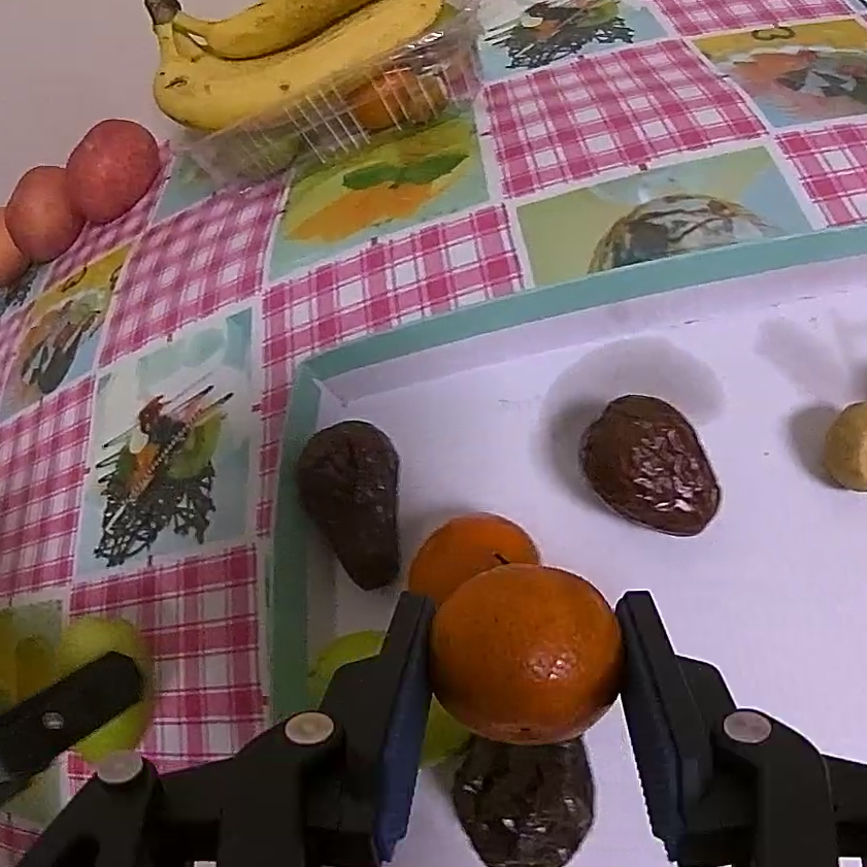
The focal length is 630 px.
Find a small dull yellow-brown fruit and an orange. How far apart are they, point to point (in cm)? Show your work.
Small dull yellow-brown fruit: pixel (862, 439), depth ≈ 16.5 cm
Orange: pixel (524, 643), depth ≈ 10.6 cm
Difference in the image plane ≈ 10.5 cm
Depth difference = 16.5 - 10.6 = 5.9 cm
Straight-line distance = √(difference in the image plane² + depth difference²) = √(10.5² + 5.9²) = 12.0 cm
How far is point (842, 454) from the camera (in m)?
0.170
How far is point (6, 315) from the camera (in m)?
0.396
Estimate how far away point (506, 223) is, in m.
0.259
